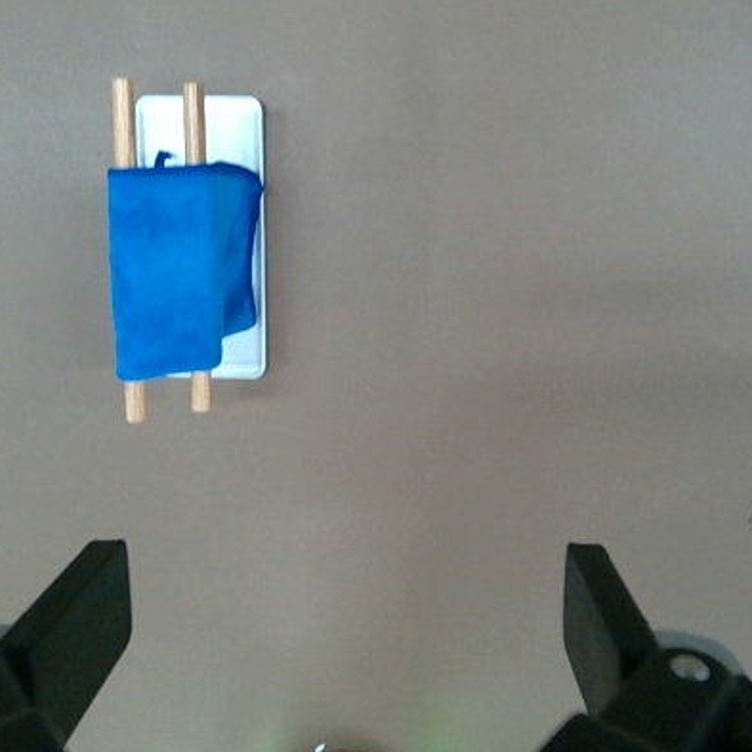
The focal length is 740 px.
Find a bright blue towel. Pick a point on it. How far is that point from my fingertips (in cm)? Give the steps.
Where the fingertips would meet: pixel (346, 589), depth ≈ 16.4 cm
Bright blue towel: pixel (182, 224), depth ≈ 52.2 cm
Forward = object depth − fingertip depth = 52.2 − 16.4 = 35.8 cm
Right of the fingertips ≈ -13.9 cm
Down from the fingertips ≈ -12.3 cm
Total distance = √(forward² + right² + down²) = √(35.8² + (-13.9)² + (-12.3)²) = 40.3 cm
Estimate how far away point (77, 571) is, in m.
0.14
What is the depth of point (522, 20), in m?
0.61
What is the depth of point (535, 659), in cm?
69.4
